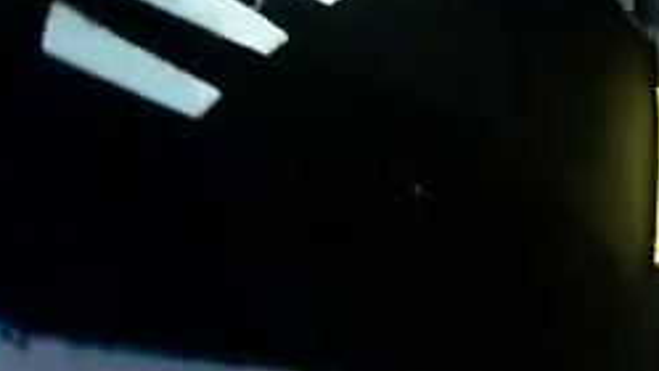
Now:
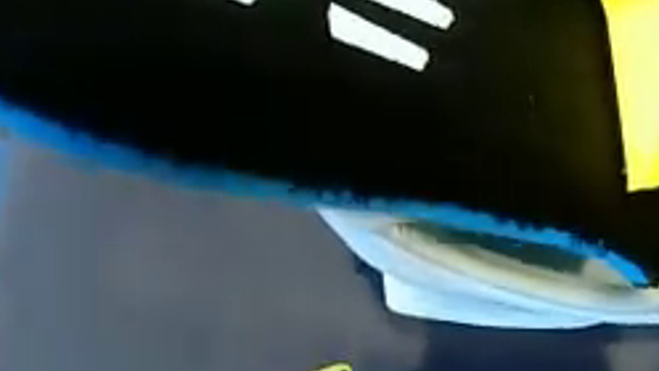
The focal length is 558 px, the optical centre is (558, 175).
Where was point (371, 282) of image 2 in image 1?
hidden
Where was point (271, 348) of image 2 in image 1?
hidden
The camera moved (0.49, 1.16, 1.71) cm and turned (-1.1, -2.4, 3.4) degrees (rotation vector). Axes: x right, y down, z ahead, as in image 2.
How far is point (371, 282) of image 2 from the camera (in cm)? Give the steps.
In image 1: hidden, so can't triangulate
Estimated depth ≈ 19.9 cm
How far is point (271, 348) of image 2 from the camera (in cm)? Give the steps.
In image 1: hidden, so can't triangulate
Estimated depth ≈ 19.0 cm
